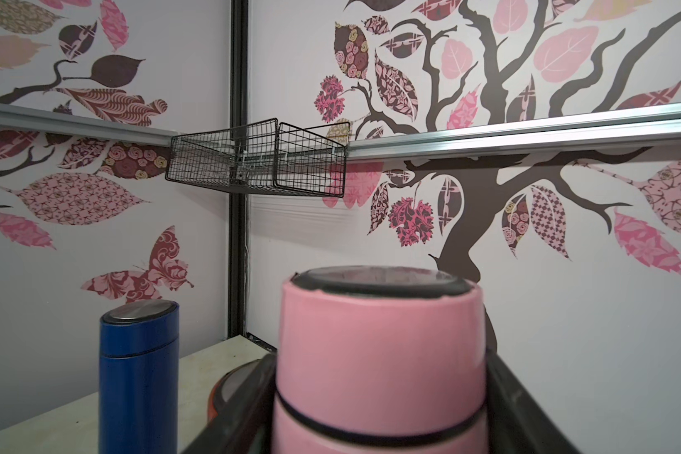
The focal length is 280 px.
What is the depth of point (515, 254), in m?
0.39
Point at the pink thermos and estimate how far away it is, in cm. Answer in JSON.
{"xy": [379, 357], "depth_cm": 6.4}
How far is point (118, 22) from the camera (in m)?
0.53
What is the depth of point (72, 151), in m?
0.50
